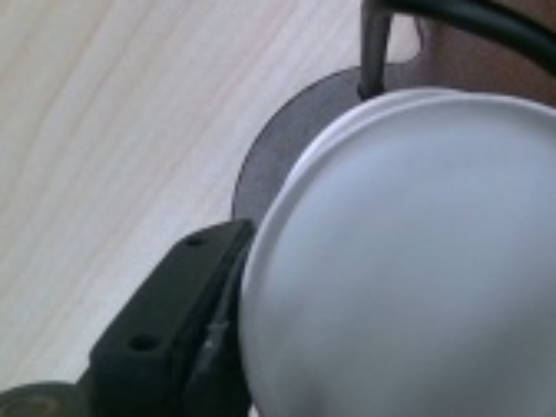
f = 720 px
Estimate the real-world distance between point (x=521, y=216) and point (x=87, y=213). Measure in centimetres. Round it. about 20 cm
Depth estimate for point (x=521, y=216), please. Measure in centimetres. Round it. about 8 cm
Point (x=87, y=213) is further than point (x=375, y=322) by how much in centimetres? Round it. about 17 cm
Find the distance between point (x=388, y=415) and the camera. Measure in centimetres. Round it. about 8 cm
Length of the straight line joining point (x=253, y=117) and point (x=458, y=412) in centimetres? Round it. about 18 cm
